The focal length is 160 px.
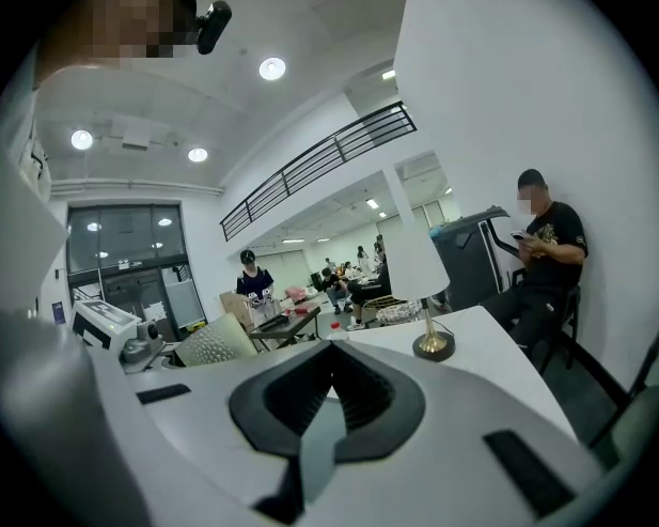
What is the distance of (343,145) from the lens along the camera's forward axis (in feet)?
9.635

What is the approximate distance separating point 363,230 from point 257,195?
4.235 metres

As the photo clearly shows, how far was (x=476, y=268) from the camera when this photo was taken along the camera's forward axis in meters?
0.964

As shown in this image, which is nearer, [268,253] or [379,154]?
[379,154]

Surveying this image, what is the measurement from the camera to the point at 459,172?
161.1 centimetres

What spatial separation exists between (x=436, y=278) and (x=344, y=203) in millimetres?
3899

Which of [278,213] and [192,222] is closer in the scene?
[278,213]

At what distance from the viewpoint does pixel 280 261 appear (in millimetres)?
6700

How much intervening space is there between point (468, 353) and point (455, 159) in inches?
94.19

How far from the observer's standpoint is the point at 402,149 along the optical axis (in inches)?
92.41

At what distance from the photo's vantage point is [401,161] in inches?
95.35

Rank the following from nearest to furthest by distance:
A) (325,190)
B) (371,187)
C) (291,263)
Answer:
1. (325,190)
2. (371,187)
3. (291,263)

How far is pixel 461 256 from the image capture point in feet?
3.345

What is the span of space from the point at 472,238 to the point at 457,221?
212mm

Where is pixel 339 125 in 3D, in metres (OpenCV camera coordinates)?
(0.206, -3.043, 2.930)

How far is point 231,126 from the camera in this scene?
11.251 feet

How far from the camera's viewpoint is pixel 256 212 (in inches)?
162.18

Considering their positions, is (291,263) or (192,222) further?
(291,263)

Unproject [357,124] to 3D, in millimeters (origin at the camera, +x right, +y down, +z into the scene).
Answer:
(575, -2912, 2747)

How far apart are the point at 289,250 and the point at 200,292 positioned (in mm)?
4038

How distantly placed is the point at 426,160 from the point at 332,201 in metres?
2.164

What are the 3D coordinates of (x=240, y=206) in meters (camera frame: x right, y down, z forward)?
(-2.735, -1.748, 4.487)

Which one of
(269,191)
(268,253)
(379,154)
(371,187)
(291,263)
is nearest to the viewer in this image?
(379,154)
